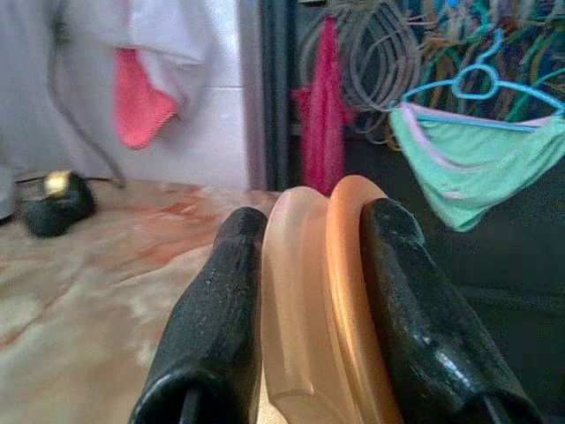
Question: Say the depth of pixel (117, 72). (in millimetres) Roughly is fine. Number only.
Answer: 585

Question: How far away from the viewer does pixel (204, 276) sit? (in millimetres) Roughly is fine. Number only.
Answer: 71

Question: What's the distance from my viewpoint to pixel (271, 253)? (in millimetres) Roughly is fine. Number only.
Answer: 83

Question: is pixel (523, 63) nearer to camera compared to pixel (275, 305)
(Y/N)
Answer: N

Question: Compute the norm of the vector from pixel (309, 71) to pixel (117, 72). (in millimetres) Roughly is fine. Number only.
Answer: 328

